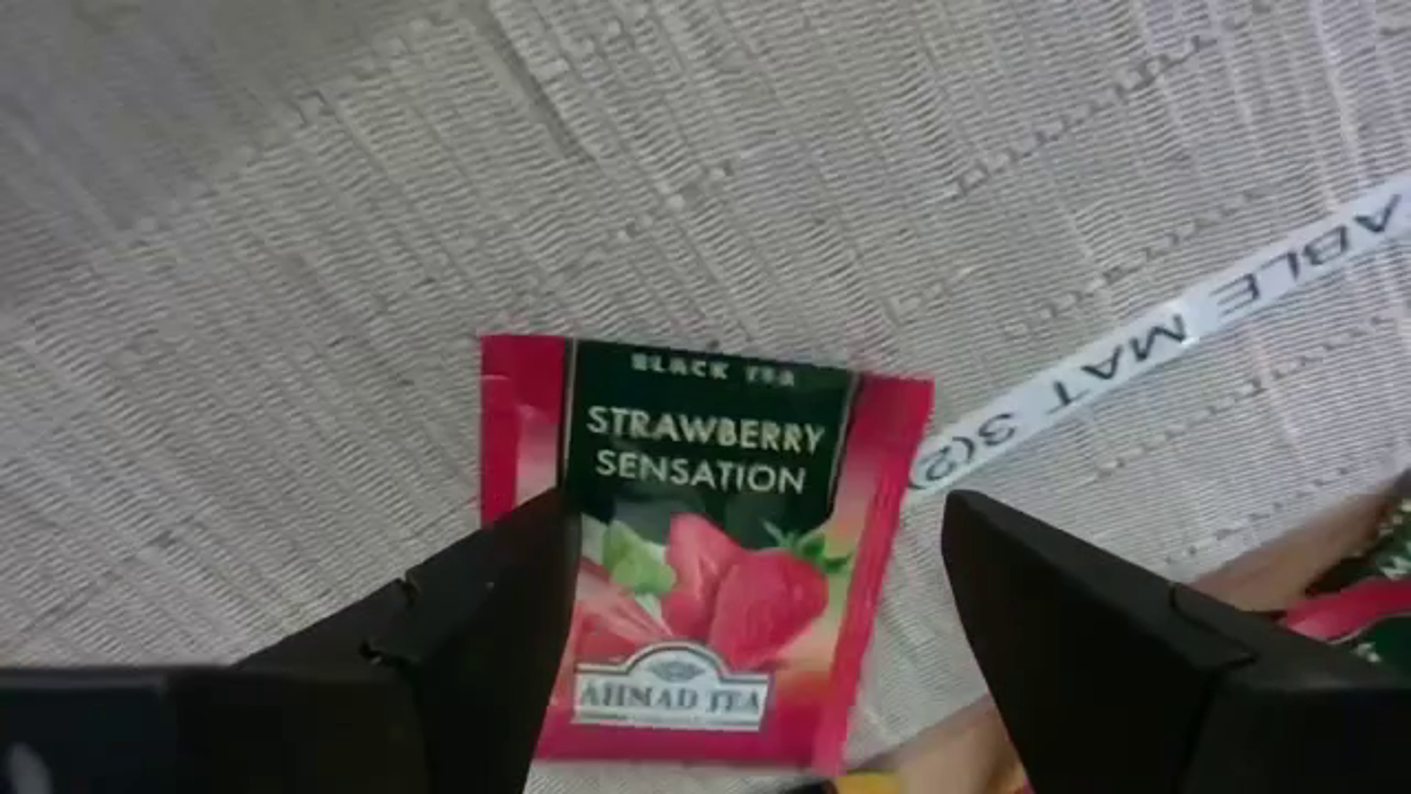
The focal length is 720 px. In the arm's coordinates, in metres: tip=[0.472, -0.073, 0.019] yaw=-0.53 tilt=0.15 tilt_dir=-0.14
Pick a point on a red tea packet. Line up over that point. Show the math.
Red tea packet: at (704, 550)
Where the gripper would land: (767, 507)
Offset right in the picture: about -0.010 m
Offset up in the picture: about -0.008 m
Picture right, in the arm's axes = (cos(yaw), sin(yaw)) = (cos(-0.53), sin(-0.53)) = (0.863, -0.506)
Picture up, in the arm's axes = (-sin(yaw), cos(yaw)) = (0.506, 0.863)
Move = offset right * picture right + offset up * picture up = -0.010 * (0.863, -0.506) + (-0.008) * (0.506, 0.863) = (-0.013, -0.002) m
Goal = tip + move = (0.472, -0.073) + (-0.013, -0.002) = (0.459, -0.075) m
Length of the move = sqrt((-0.013)^2 + (-0.002)^2) = 0.013 m
Lined up to begin with (within 0.02 m)? 0.013 < 0.02, so yes
